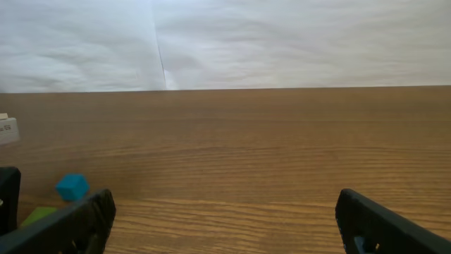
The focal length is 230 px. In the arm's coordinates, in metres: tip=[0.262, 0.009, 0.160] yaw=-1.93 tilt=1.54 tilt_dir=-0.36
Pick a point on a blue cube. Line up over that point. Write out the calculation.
Blue cube: pixel (72, 187)
Spot straight below the gripper: below the picture
Gap right in the picture ≈ -0.224 m
Gap up in the picture ≈ 0.161 m
Picture right, in the arm's axes = (cos(yaw), sin(yaw)) = (cos(-1.93), sin(-1.93)) = (-0.352, -0.936)
Picture up, in the arm's axes = (-sin(yaw), cos(yaw)) = (0.936, -0.352)
Move = gap right * picture right + gap up * picture up = -0.224 * (-0.352, -0.936) + 0.161 * (0.936, -0.352) = (0.230, 0.153) m
Target = tip + move = (0.262, 0.009) + (0.230, 0.153) = (0.492, 0.162) m
Distance to move = sqrt(0.230^2 + 0.153^2) = 0.276 m
Lined up to begin with (within 0.02 m)? 0.276 >= 0.02, so no
